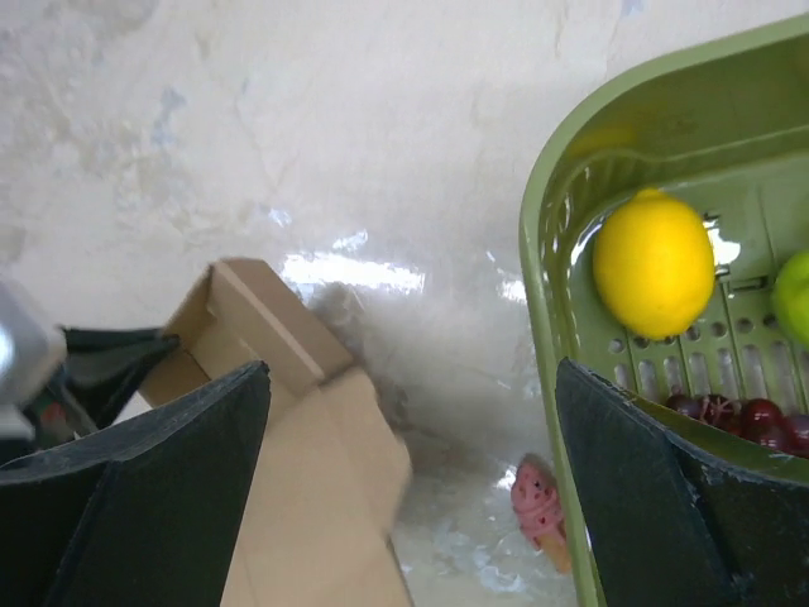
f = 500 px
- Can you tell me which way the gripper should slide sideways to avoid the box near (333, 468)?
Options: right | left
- right
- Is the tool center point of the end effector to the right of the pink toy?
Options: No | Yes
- No
